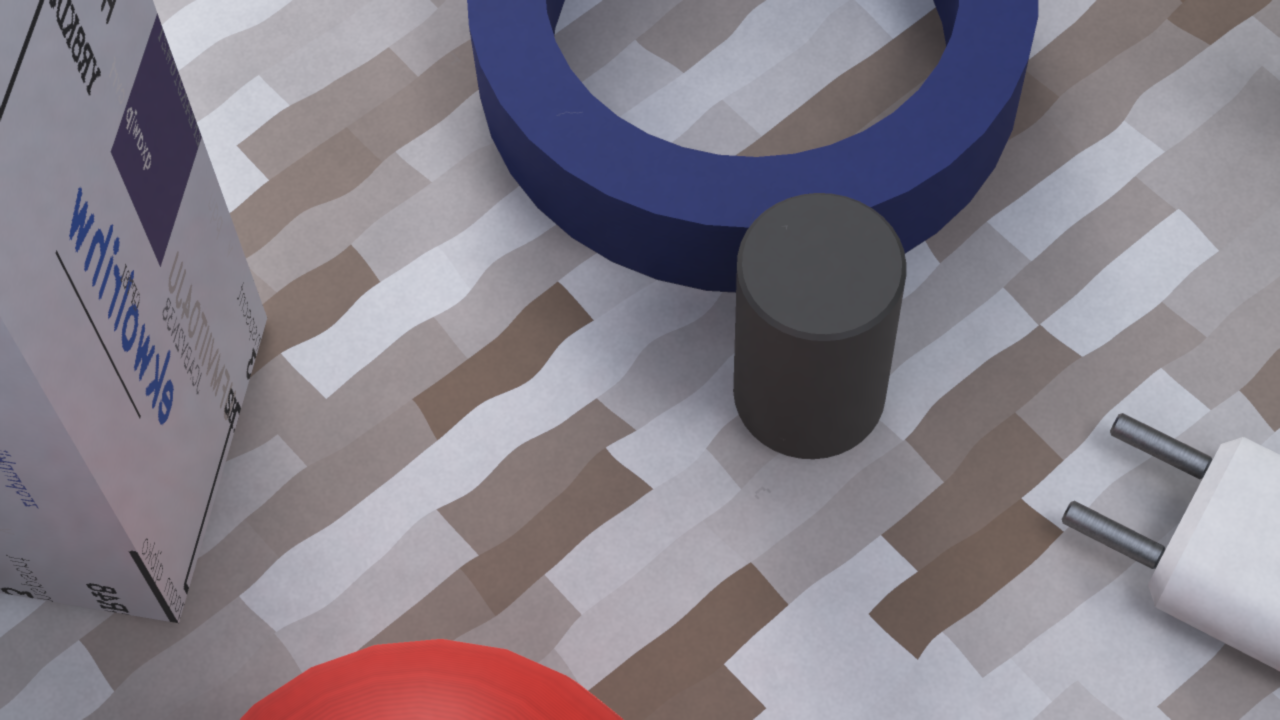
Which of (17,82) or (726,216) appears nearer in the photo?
(17,82)

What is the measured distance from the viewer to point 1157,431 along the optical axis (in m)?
0.395

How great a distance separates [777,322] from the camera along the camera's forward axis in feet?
1.193

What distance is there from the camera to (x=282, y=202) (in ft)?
1.411

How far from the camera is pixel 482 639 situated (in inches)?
15.37

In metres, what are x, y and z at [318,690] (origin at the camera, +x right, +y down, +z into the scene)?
(-0.045, 0.046, 0.321)

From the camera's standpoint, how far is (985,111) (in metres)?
0.407

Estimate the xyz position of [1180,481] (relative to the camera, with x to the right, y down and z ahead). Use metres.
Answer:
(0.094, 0.021, 0.401)

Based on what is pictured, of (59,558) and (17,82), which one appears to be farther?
(59,558)

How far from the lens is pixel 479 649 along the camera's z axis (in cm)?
33.2

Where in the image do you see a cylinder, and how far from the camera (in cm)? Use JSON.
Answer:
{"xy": [816, 323], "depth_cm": 36.3}

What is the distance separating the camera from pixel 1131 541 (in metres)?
0.385

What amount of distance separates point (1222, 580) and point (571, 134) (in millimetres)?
135

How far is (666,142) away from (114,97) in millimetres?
115

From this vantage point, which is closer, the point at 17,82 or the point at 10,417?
the point at 17,82

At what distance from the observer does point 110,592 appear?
1.260 feet

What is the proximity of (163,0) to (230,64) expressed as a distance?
0.021 meters

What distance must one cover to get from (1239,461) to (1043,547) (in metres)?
0.036
